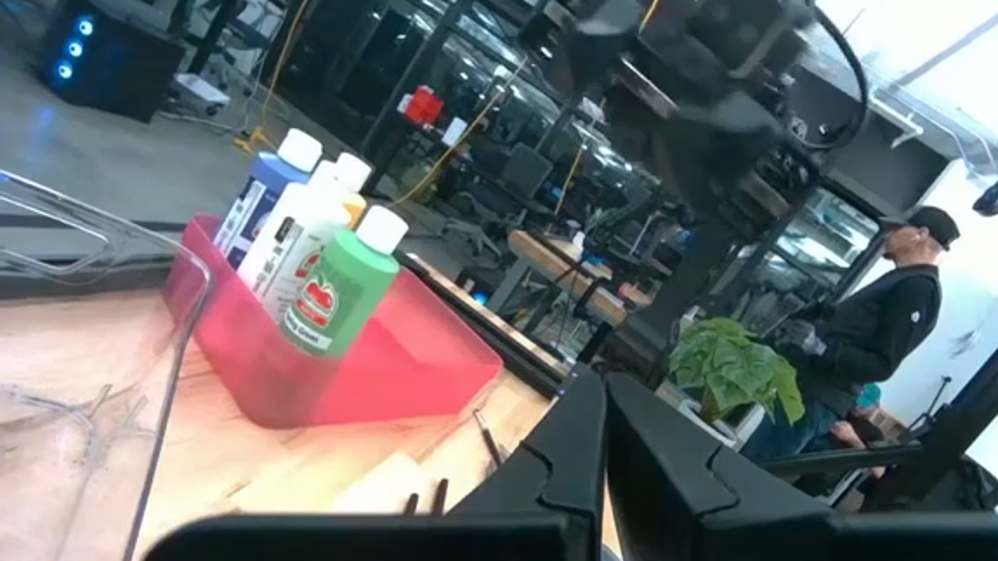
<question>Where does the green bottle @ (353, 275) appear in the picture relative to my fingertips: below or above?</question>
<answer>above</answer>
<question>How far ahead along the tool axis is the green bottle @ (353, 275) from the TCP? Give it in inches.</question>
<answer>about 10.0 in</answer>
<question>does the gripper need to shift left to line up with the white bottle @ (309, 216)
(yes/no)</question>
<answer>yes</answer>
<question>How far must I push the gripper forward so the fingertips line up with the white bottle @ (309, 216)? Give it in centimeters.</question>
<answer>about 29.0 cm</answer>
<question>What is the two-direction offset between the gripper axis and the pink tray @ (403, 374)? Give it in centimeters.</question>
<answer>left: 13.6 cm, down: 15.5 cm</answer>
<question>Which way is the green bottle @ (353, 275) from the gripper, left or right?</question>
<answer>left</answer>
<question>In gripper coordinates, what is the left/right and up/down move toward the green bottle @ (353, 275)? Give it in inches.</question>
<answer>left: 5.7 in, down: 2.2 in</answer>
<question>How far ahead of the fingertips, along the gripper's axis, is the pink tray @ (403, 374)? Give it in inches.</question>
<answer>about 12.0 in</answer>
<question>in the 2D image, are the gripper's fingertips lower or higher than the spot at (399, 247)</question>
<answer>lower</answer>
